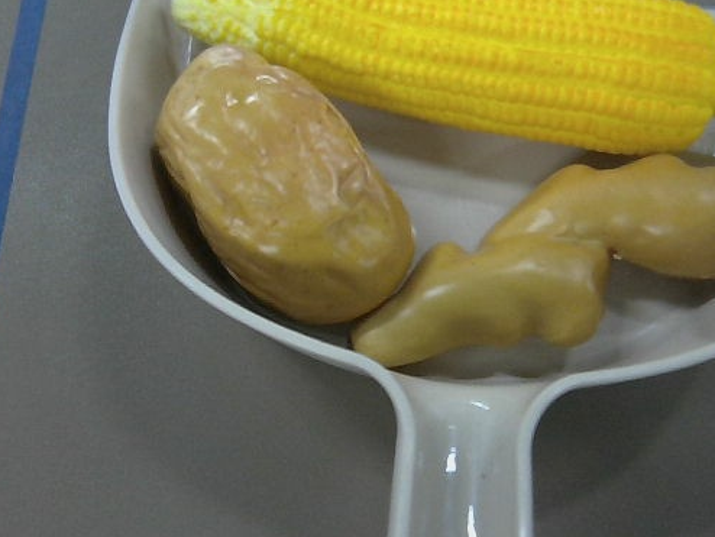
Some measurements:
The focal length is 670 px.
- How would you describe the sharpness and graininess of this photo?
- It is slightly soft and grainy, but the main objects are still easy to make out.
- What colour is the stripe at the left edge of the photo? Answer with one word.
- Blue
- How far does the corn @ (481, 52) lie from the point of view of this shot?
- roughly 8.2 inches
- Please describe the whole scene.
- A shiny white dish with a handle sits on a grey surface, with a blue stripe at the left edge. In the dish are a yellow ear of corn, a wrinkled brown potato-like item and a knobbly tan piece that looks like ginger. The food items look glossy, like plastic toys.
